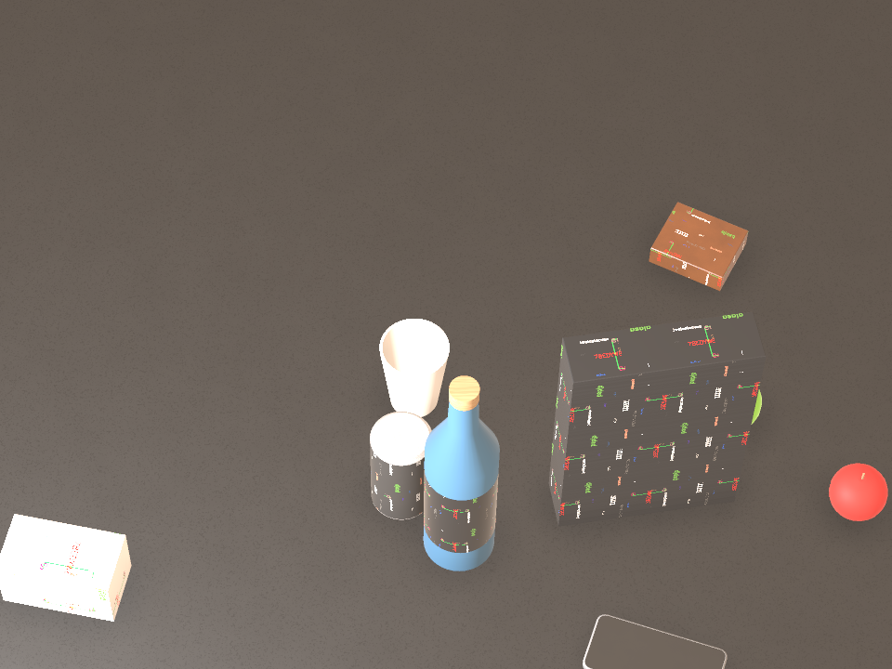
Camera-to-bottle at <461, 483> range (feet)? about 8.3 feet
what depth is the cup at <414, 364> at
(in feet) about 9.1 feet
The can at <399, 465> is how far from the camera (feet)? about 8.5 feet
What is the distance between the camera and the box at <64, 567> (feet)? about 8.5 feet
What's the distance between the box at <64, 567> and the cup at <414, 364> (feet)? about 1.5 feet
